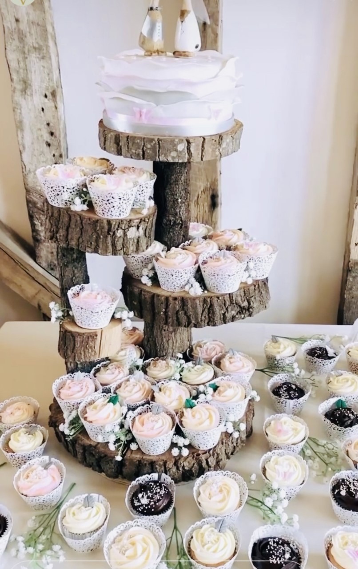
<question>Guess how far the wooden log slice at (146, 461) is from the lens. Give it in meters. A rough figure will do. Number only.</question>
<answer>1.14</answer>
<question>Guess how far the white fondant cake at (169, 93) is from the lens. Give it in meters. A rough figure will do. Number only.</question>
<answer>1.08</answer>
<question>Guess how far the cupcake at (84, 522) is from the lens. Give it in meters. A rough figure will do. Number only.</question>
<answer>1.06</answer>
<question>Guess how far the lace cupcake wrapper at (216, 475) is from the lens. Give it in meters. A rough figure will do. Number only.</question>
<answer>1.14</answer>
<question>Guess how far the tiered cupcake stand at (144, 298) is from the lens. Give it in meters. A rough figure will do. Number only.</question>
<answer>1.19</answer>
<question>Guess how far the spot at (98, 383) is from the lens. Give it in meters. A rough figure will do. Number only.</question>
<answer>1.24</answer>
